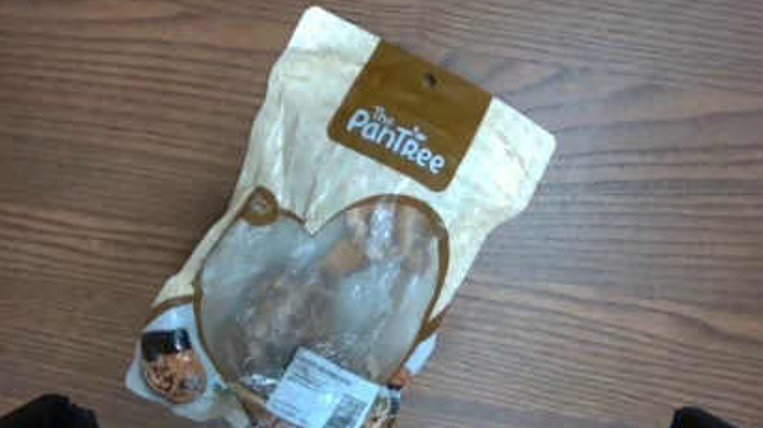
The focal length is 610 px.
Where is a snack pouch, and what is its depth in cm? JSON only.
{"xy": [397, 160], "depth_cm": 30.7}
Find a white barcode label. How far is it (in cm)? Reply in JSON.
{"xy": [322, 397], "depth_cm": 30.8}
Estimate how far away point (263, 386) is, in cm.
30.7
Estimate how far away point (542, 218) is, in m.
0.337
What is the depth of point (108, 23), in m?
0.342
